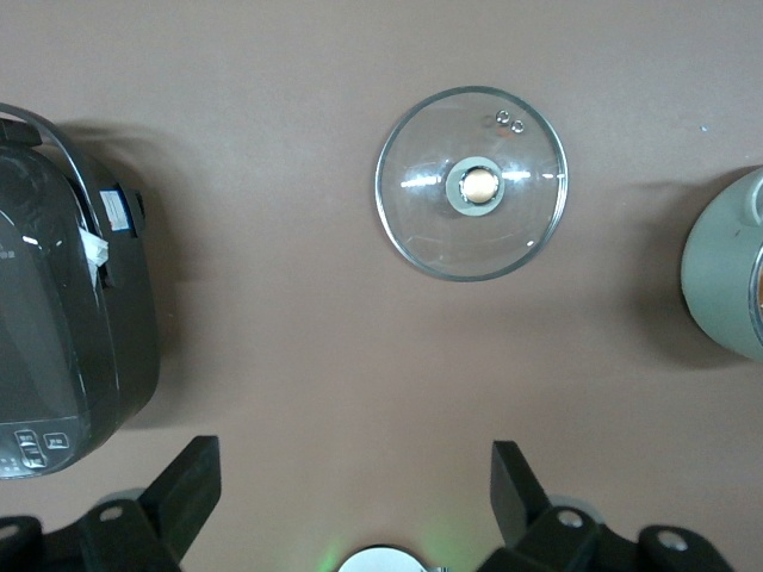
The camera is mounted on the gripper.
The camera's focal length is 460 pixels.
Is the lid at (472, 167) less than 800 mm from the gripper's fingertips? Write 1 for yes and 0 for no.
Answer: 1
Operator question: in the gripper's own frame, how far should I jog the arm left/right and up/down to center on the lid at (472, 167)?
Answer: 110 mm to the right, 172 mm up
